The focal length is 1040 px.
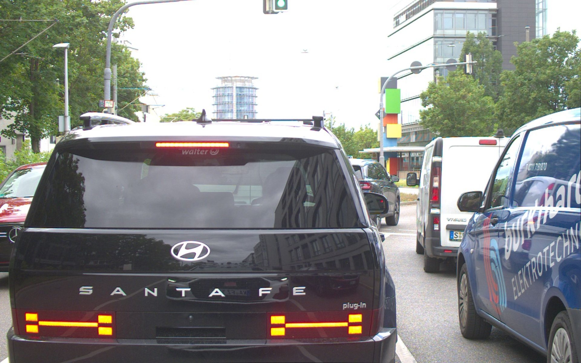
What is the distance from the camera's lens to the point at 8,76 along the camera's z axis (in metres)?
47.3

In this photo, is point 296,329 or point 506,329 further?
point 506,329

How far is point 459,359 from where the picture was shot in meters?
8.18

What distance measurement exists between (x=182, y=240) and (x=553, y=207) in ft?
9.71

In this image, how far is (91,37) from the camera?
2006 inches

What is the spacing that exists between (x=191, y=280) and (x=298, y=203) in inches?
21.9

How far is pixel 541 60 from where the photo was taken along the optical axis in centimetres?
6602

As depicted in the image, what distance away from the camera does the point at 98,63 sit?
5882 cm

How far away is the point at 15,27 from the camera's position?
4560 cm

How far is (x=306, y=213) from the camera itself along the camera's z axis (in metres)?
4.69

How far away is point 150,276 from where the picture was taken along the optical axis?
4324 mm

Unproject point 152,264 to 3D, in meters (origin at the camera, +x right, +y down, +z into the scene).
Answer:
(-0.57, 0.36, 4.33)

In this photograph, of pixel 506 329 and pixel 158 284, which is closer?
pixel 158 284

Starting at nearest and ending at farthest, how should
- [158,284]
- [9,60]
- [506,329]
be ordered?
[158,284]
[506,329]
[9,60]

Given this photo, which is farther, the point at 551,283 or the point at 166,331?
the point at 551,283

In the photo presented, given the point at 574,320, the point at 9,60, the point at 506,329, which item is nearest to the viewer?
the point at 574,320

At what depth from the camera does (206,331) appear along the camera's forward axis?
4.34 metres

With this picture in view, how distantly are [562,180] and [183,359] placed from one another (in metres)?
3.03

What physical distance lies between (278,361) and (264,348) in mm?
78

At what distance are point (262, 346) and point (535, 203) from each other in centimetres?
319

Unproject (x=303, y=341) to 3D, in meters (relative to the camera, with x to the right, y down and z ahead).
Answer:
(0.06, 0.69, 4.37)

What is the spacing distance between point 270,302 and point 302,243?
0.93 feet

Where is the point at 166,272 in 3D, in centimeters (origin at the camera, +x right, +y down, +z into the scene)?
(-51, 39, 435)
